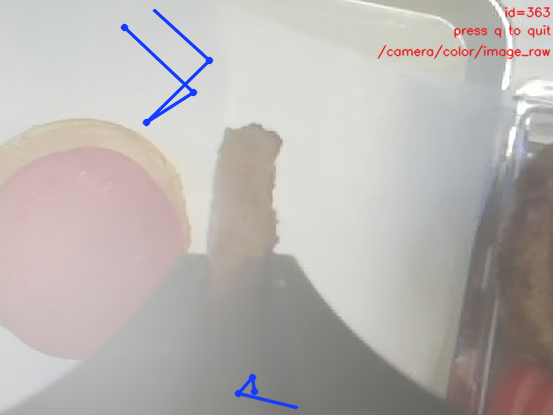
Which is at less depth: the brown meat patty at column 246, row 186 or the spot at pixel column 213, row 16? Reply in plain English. The brown meat patty at column 246, row 186, by the look of it.
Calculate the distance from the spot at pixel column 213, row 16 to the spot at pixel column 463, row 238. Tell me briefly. Roughly 0.147 meters in a straight line.
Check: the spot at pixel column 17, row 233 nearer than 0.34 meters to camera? yes
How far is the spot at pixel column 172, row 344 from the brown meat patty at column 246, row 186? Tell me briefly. ~0.043 meters
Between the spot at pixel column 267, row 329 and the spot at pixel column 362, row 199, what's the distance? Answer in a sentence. I get 0.181 meters.
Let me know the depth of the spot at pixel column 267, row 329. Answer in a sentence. The camera is 0.104 meters from the spot at pixel column 267, row 329.
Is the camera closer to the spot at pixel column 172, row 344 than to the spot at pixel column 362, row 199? yes
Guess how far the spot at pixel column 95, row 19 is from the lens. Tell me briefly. 0.270 meters, roughly.
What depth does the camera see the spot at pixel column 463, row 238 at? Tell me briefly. Close to 0.280 meters.
